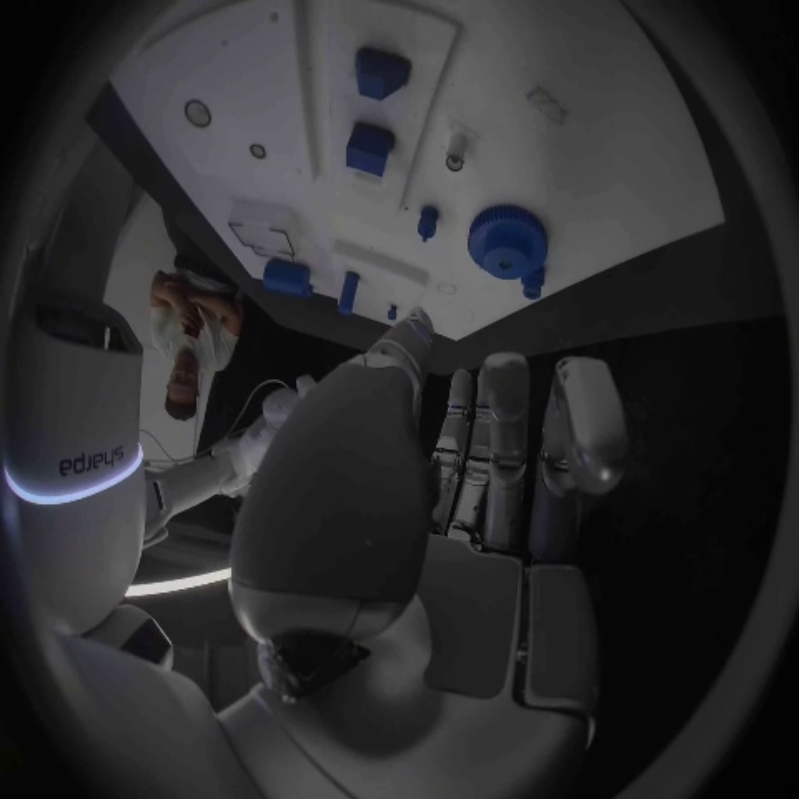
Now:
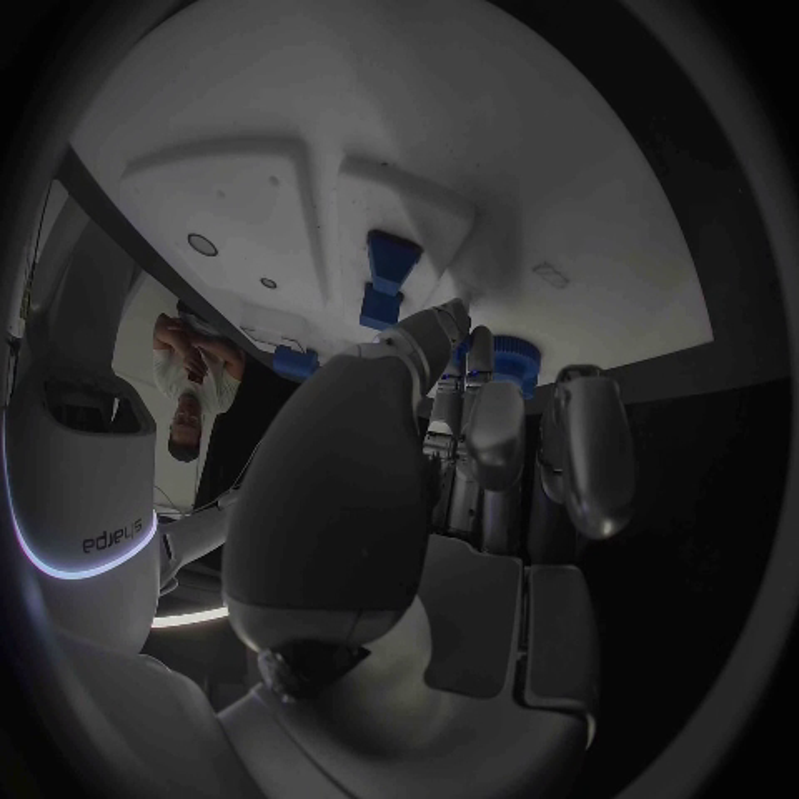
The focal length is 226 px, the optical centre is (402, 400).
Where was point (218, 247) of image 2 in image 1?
[212, 112]
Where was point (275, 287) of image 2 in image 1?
[264, 155]
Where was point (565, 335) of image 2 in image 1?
[571, 198]
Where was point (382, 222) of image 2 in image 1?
[370, 37]
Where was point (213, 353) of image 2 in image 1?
[211, 309]
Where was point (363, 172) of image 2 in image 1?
out of view
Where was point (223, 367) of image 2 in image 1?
[221, 322]
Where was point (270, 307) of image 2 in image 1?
[260, 199]
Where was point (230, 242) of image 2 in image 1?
[224, 100]
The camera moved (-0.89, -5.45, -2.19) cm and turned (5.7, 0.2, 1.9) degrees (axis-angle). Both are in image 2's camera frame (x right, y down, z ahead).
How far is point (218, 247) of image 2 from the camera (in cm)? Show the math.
Match in image 1: (212, 112)
Lens distortion: too large to triangulate
Estimated depth ≈ 9.5 cm
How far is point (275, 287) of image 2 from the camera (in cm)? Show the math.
Match in image 1: (264, 155)
Lens distortion: too large to triangulate
Estimated depth ≈ 13.3 cm
